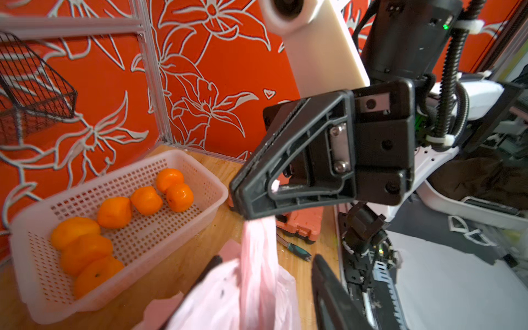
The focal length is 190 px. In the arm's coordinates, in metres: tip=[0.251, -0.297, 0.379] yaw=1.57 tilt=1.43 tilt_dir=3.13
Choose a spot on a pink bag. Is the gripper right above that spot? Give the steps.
Pink bag: at (256, 257)
Where the gripper would land: (267, 264)
Error right in the picture ≈ -0.006 m
Error up in the picture ≈ -0.001 m
Picture right, in the arm's axes = (cos(yaw), sin(yaw)) = (cos(1.57), sin(1.57)) = (0.001, 1.000)
Picture up, in the arm's axes = (-sin(yaw), cos(yaw)) = (-1.000, 0.001)
Move = error right * picture right + error up * picture up = -0.006 * (0.001, 1.000) + (-0.001) * (-1.000, 0.001) = (0.001, -0.006) m
Goal = tip + move = (0.251, -0.297) + (0.001, -0.006) = (0.252, -0.303) m
Length of the move = sqrt(0.001^2 + (-0.006)^2) = 0.006 m
Lined up (within 0.02 m)? 0.006 < 0.02, so yes
